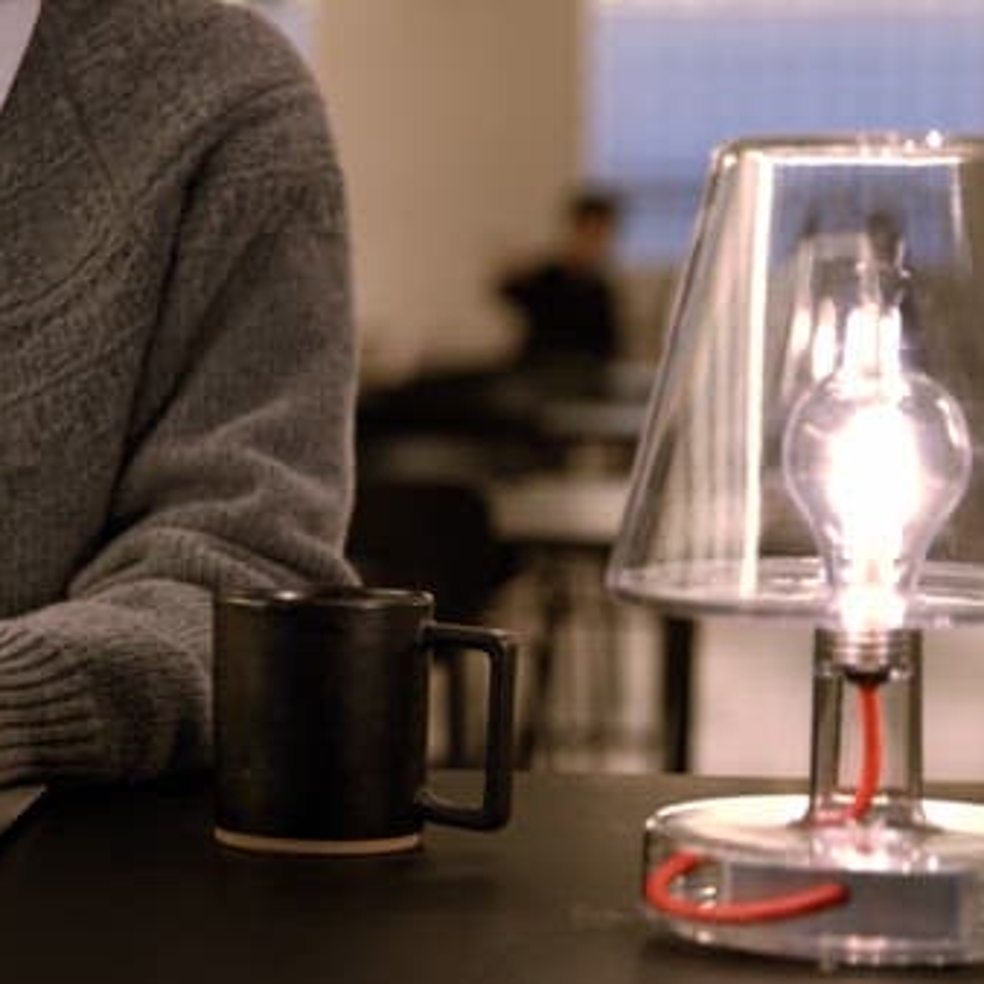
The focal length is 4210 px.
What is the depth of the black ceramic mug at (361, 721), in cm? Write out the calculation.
Edges: (213, 721), (514, 721)
Actual size ≈ 10.4 cm
Size in the image = 514 − 213 = 301 px
Distance from the camera = focal length × actual size / size in the image = 4210 × 10.4 / 301 = 145.5 cm
